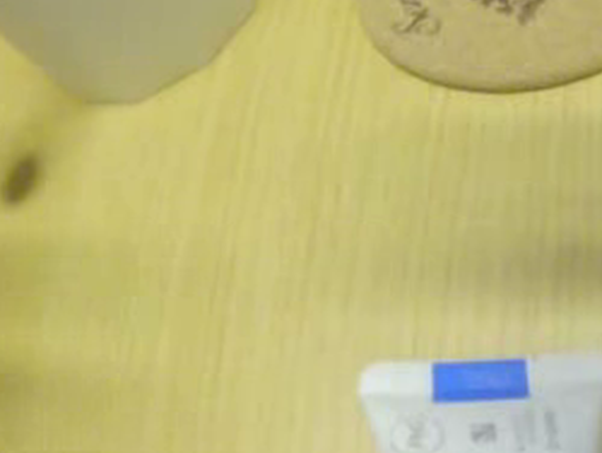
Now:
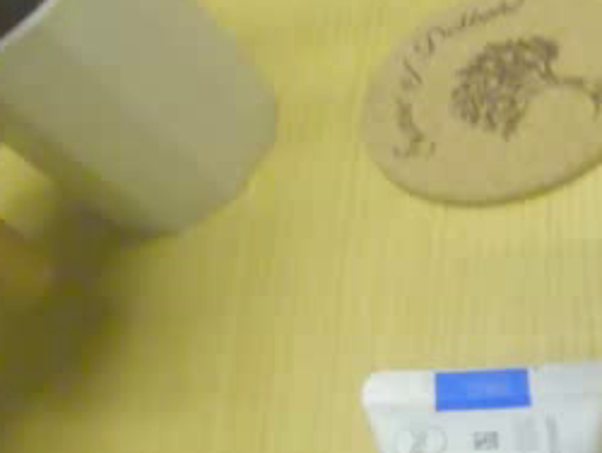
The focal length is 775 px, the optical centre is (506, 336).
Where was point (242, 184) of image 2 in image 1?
[218, 53]
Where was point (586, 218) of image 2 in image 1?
out of view
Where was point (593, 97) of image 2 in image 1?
out of view
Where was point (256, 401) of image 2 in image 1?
[215, 290]
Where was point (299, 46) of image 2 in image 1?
out of view
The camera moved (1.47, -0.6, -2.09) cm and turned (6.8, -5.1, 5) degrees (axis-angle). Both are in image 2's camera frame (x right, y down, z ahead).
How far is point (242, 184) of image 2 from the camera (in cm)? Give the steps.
Same point in image 1: (218, 53)
Lens distortion: too large to triangulate
Estimated depth ≈ 25.1 cm
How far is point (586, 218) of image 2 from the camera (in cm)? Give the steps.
Same point in image 1: out of view, so can't triangulate
Estimated depth ≈ 20.8 cm
